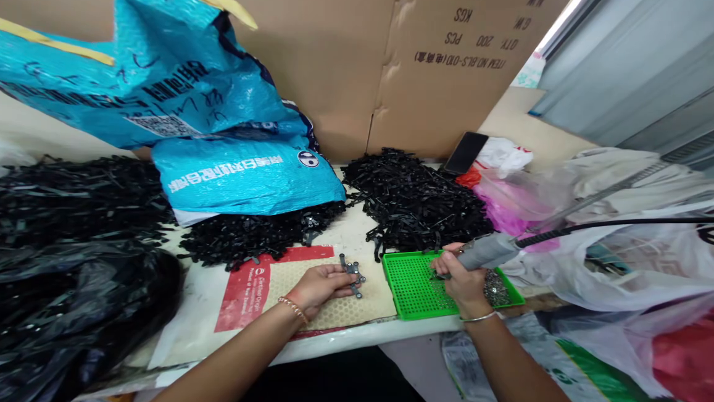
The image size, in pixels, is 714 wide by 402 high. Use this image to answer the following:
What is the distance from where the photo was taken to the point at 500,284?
39.6 cm

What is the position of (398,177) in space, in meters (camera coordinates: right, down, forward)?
(0.111, -0.084, 0.518)

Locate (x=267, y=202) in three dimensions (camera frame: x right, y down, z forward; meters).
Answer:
(-0.172, 0.003, 0.372)

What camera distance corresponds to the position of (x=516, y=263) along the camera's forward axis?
444 mm

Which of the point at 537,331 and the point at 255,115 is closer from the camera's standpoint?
the point at 255,115

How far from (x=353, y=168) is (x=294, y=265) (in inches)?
16.10

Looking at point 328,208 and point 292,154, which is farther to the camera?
point 328,208

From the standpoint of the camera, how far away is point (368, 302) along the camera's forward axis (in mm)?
350

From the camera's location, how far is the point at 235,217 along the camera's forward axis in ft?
1.318

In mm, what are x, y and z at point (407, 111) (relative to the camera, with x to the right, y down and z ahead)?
(135, -318, 518)

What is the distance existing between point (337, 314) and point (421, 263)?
0.706ft

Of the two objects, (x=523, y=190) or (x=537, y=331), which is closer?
(x=523, y=190)

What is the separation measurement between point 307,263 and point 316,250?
50 mm

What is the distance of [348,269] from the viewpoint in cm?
37.6

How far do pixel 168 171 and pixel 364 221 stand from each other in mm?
436

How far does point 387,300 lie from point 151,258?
39.9 cm

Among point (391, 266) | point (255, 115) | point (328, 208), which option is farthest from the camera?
point (328, 208)

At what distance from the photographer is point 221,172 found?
14.63 inches

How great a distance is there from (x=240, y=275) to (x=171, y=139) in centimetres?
37.1

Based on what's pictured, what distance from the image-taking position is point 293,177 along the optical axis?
0.402 metres

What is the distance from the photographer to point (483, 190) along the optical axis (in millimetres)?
509

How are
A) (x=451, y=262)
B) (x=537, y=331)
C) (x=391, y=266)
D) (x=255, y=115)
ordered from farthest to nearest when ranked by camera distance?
1. (x=537, y=331)
2. (x=391, y=266)
3. (x=255, y=115)
4. (x=451, y=262)

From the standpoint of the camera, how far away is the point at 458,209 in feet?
1.526
